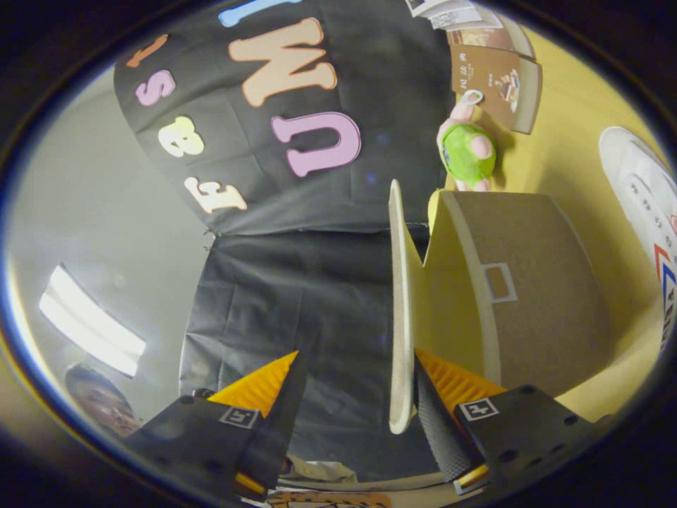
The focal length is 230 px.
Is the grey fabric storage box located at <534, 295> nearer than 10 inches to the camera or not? Yep
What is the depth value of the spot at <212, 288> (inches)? 49.7 inches
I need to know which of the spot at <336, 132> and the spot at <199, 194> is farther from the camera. The spot at <199, 194>
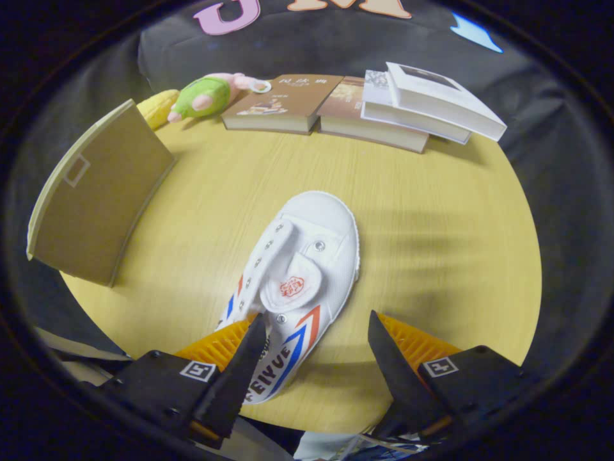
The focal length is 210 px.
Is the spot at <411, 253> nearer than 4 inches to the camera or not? Nope
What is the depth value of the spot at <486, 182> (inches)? 9.2 inches
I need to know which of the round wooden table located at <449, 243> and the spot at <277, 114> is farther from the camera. The spot at <277, 114>
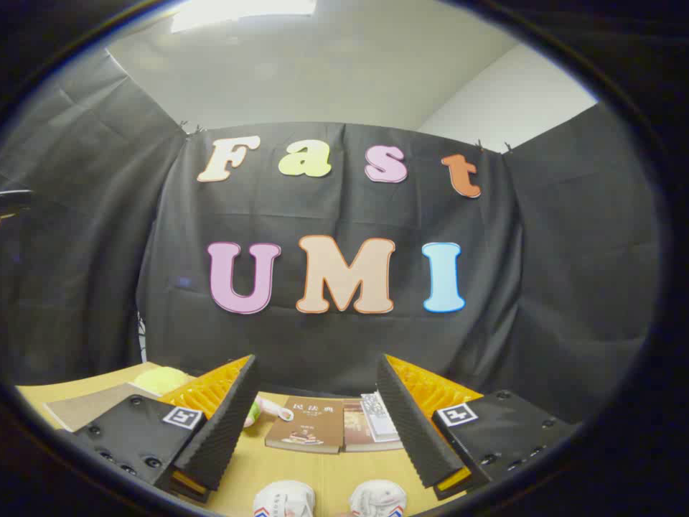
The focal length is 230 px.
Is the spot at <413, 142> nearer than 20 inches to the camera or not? Nope
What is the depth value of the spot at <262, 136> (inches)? 45.7 inches
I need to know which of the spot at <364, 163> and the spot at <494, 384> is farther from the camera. The spot at <364, 163>
